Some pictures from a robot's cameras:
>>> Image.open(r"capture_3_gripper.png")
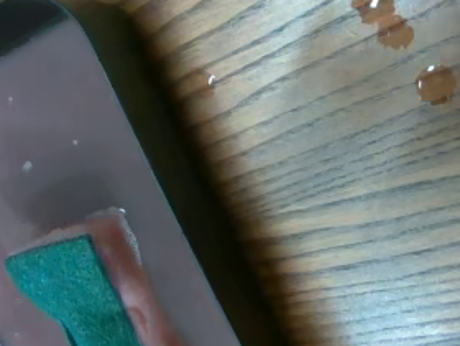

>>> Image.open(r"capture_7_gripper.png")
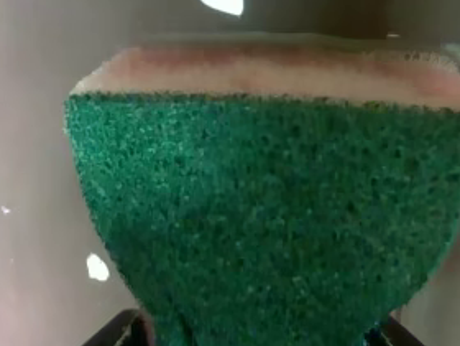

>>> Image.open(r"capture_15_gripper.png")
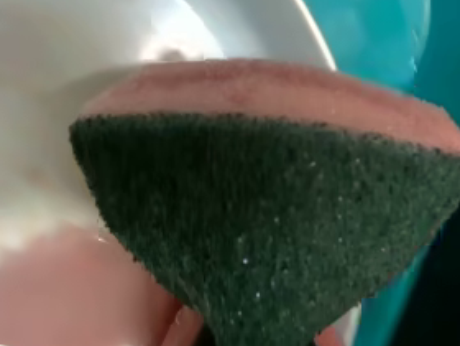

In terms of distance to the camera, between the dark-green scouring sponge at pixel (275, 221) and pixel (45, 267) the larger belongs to pixel (45, 267).
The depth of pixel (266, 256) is 7 centimetres.
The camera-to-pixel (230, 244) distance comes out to 7 centimetres.
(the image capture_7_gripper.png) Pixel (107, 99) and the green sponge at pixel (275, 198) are 3 centimetres apart.
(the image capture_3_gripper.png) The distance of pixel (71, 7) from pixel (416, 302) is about 17 centimetres.
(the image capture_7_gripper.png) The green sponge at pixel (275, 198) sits 7 centimetres from the camera.
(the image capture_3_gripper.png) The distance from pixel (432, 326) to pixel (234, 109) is 12 centimetres.
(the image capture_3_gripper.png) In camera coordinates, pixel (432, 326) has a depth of 22 centimetres.
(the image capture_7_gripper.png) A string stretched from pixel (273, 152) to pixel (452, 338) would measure 7 centimetres.
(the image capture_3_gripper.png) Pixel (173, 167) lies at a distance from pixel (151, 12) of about 6 centimetres.
